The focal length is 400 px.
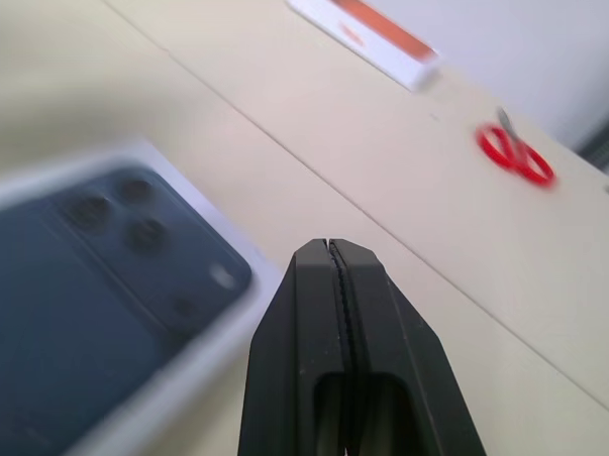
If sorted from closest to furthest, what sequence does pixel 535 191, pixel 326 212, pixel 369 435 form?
pixel 369 435 → pixel 326 212 → pixel 535 191

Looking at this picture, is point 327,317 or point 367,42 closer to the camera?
point 327,317

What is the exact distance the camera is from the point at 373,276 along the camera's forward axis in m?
0.07

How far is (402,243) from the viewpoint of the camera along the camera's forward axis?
10.49 inches

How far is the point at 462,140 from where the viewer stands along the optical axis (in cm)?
41.3

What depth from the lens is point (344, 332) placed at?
0.215 feet

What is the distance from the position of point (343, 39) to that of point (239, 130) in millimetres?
254

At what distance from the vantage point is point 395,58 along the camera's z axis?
0.47 meters

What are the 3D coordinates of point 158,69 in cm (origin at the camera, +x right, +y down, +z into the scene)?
(-11.2, -12.2, 30.0)

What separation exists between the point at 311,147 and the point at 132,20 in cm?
19.5

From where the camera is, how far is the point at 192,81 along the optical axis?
306 millimetres

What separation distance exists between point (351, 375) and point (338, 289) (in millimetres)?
18

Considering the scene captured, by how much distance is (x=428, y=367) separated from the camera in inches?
2.41

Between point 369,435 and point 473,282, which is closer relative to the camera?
point 369,435

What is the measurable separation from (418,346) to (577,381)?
0.794ft

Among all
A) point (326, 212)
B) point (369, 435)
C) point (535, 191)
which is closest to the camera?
point (369, 435)

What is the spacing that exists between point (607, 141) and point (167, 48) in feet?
2.90

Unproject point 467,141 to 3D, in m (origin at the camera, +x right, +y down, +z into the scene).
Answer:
(0.168, -0.090, 0.416)

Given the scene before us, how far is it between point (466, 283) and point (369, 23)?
34.4 centimetres

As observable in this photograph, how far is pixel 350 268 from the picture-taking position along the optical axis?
0.250 ft

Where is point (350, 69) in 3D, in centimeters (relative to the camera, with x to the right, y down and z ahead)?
(5.0, -17.3, 43.1)

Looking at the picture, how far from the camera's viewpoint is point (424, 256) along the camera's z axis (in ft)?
0.87
